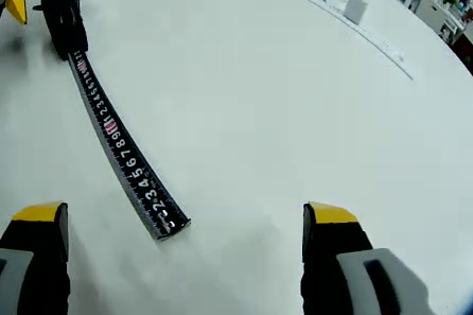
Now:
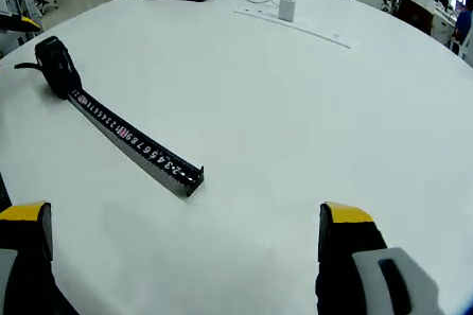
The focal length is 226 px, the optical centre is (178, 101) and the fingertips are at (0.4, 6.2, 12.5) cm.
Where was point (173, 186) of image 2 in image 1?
[150, 221]
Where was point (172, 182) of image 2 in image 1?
[148, 221]
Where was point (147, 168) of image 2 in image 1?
[126, 188]
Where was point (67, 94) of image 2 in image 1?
[67, 55]
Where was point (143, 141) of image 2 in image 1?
[130, 148]
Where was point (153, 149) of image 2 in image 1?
[138, 164]
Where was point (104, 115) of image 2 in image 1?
[97, 94]
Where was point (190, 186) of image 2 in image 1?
[170, 230]
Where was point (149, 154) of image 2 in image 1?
[131, 169]
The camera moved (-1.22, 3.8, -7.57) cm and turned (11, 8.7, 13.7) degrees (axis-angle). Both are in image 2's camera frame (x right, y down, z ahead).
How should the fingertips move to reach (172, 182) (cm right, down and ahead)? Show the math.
Match in image 1: (148, 221)
Lens distortion: significant, but it mostly cancels in the depth
With the camera's turn undone = (148, 221) rotated by (-11, -8.7, -13.7) degrees = (146, 297)
Disparity in y = 297 - 182 = 115 px
Pixels from centre = 297 - 101 = 196 px
Depth = (focal length · move down - pixels from centre · move ahead) / disparity = (226 · 3.8 - 196 · (-7.57)) / 115 = (858.8 - (-1483.72)) / 115 = 2342.52 / 115 = 20.4 cm
Right of the camera ≈ -0.6 cm
Down from the camera ≈ 7.7 cm
Offset = (right, down, depth) - fingertips = (-0.6, 7.7, 20.4) - (0.4, 6.2, 12.5) = (-1.0, 1.5, 7.9) cm
If I closed now, would that point be between the fingertips? no
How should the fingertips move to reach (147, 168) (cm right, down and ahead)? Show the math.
Match in image 1: (126, 188)
Lens distortion: small
With the camera's turn undone = (126, 188) rotated by (-11, -8.7, -13.7) degrees = (112, 264)
Disparity in y = 264 - 168 = 96 px
Pixels from centre = 264 - 101 = 163 px
Depth = (focal length · move down - pixels from centre · move ahead) / disparity = (226 · 3.8 - 163 · (-7.57)) / 96 = (858.8 - (-1233.91)) / 96 = 2092.71 / 96 = 21.8 cm
Right of the camera ≈ -3.0 cm
Down from the camera ≈ 6.7 cm
Offset = (right, down, depth) - fingertips = (-3.0, 6.7, 21.8) - (0.4, 6.2, 12.5) = (-3.4, 0.5, 9.3) cm
If I closed now, would that point be between the fingertips? no
